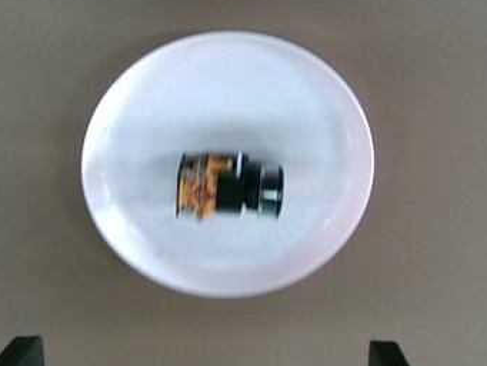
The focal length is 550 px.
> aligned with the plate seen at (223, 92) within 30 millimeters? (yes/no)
No.
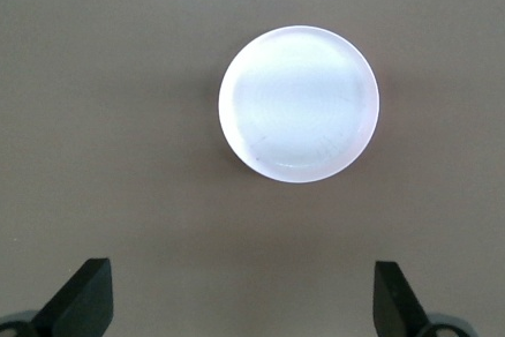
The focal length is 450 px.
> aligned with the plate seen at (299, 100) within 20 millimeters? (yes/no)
No.
